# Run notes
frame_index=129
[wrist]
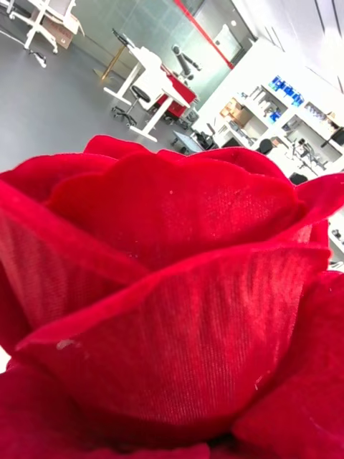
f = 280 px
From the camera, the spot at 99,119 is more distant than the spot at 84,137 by 0.60 meters.
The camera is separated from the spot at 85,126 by 3.26 meters.
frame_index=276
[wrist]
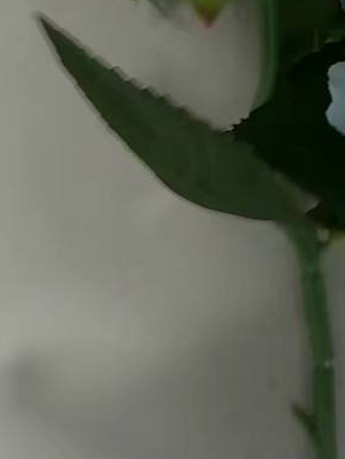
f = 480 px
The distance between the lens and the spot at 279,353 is 0.15 meters.
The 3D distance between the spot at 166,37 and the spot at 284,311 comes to 0.09 meters.
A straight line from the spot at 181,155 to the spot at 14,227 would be 0.05 meters long.
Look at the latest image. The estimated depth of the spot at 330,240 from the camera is 0.14 meters.
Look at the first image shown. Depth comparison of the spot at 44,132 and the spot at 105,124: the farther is the spot at 105,124.
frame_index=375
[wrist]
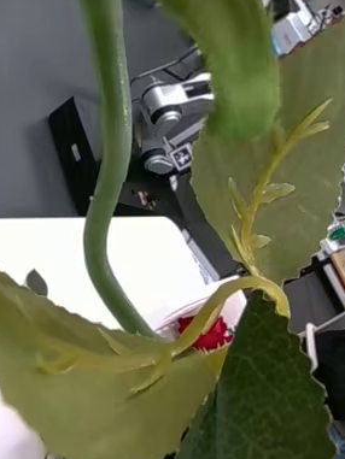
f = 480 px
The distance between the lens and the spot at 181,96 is 1.97 meters.
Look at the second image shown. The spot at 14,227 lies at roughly 0.13 meters from the camera.
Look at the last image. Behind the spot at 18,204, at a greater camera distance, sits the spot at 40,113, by 0.42 meters.
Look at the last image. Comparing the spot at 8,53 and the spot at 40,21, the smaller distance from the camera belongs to the spot at 8,53.
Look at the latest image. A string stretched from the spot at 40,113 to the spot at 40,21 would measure 0.85 meters.
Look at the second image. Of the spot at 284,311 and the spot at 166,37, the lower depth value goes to the spot at 166,37.
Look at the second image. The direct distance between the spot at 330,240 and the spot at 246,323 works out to 0.03 meters.
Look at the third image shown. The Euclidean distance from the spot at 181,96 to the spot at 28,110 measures 0.75 meters.
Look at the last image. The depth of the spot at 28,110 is 2.18 meters.
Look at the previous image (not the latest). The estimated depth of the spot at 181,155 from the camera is 0.13 meters.
